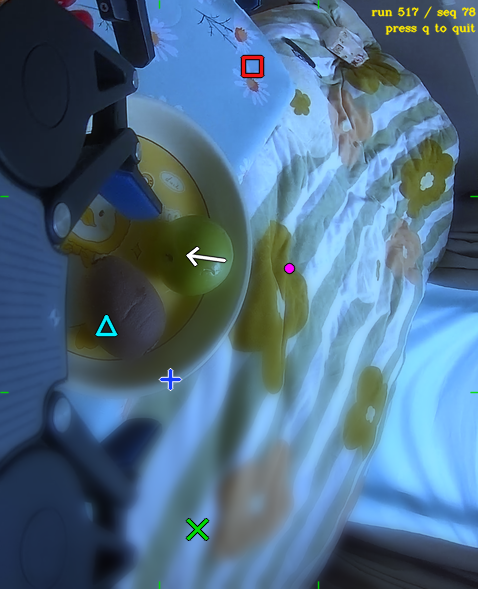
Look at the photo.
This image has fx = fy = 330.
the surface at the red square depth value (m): 0.32
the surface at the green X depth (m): 0.48
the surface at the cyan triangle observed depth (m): 0.18
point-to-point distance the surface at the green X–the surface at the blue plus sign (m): 0.45
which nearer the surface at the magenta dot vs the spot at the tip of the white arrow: spot at the tip of the white arrow
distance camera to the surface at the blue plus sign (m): 0.21
